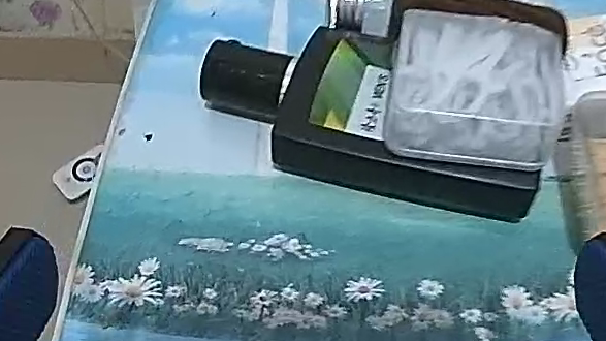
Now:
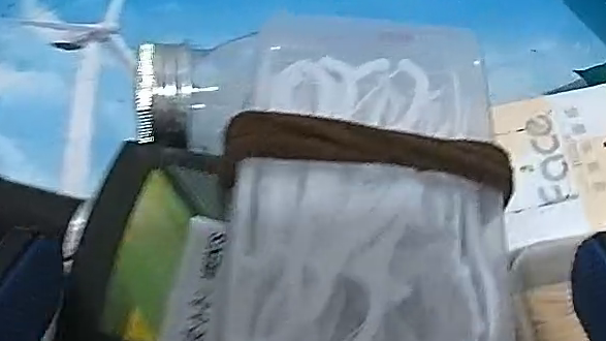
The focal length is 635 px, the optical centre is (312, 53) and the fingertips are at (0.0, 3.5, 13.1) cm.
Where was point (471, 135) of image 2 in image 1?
[542, 5]
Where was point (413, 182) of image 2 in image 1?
[507, 30]
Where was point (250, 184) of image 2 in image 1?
[408, 27]
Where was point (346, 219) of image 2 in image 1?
[466, 47]
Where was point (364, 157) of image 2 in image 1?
[478, 12]
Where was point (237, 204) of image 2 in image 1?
[400, 40]
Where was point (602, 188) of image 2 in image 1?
out of view
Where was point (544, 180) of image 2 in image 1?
[598, 62]
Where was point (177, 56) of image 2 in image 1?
out of view
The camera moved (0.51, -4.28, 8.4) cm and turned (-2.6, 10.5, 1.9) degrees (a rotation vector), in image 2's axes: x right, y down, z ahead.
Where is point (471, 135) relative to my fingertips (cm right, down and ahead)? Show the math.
Same point in image 1: (542, 5)
Lens distortion: small
Without the rotation = (542, 5) rotated by (2.6, -10.5, -1.9) degrees = (416, -27)
Disparity in y = -27 − 135 = -162 px
Pixels from centre = -27 − 53 = -80 px
Depth = (focal length × move down − pixels from centre × move ahead) ÷ disparity = (635 × (-4.28) − (-80) × 8.4) ÷ (-162) = (-2717.8 − (-672)) ÷ (-162) = -2045.8 ÷ (-162) = 12.6 cm
Right of the camera = (x − centre x) × depth ÷ focal length = (471 − 312) × 12.6 ÷ 635 = 3.2 cm
Down from the camera = (y − centre y) × depth ÷ focal length = (135 − 53) × 12.6 ÷ 635 = 1.6 cm
From the fingertips = (right, down, depth) − fingertips = (3.2, 1.6, 12.6) − (0.0, 3.5, 13.1) = (3.2, -1.9, -0.5) cm
Between the fingers? no
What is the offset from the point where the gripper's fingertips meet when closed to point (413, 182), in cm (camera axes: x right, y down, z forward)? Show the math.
Same point in image 1: (507, 30)
Lens distortion: small
Without the rotation = (507, 30) rotated by (2.6, -10.5, -1.9) degrees = (384, -2)
Disparity in y = -2 − 182 = -184 px
Pixels from centre = -2 − 53 = -55 px
Depth = (focal length × move down − pixels from centre × move ahead) ÷ disparity = (635 × (-4.28) − (-55) × 8.4) ÷ (-184) = (-2717.8 − (-462)) ÷ (-184) = -2255.8 ÷ (-184) = 12.3 cm
Right of the camera = (x − centre x) × depth ÷ focal length = (413 − 312) × 12.3 ÷ 635 = 2.0 cm
Down from the camera = (y − centre y) × depth ÷ focal length = (182 − 53) × 12.3 ÷ 635 = 2.5 cm
From the fingertips = (right, down, depth) − fingertips = (2.0, 2.5, 12.3) − (0.0, 3.5, 13.1) = (2.0, -1.0, -0.8) cm
Between the fingers? maybe
